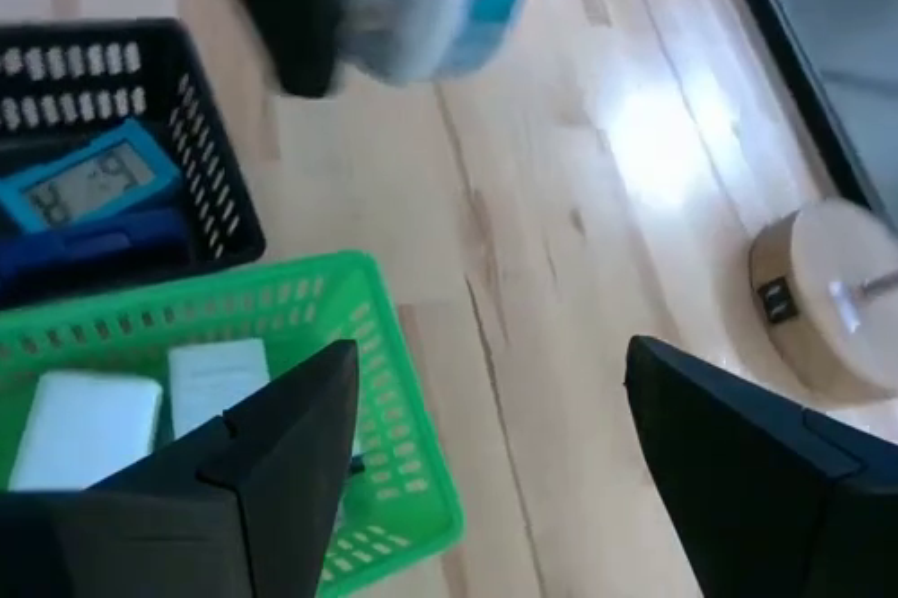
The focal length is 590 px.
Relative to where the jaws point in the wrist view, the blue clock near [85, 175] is 0.8cm up.
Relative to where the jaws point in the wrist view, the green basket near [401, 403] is 6.9cm down.
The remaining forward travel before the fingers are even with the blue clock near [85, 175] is 14.3cm.
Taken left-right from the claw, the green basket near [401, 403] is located 2.9cm left.
